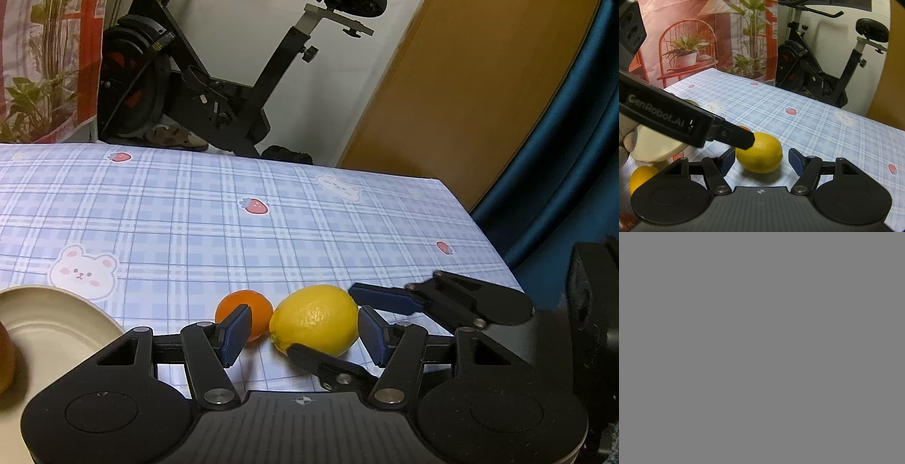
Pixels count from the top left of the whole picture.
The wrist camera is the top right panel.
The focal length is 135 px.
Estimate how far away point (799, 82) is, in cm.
110.5
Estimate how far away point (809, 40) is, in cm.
108.5
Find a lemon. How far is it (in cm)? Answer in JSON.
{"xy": [760, 153], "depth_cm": 15.4}
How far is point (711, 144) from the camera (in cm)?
22.5
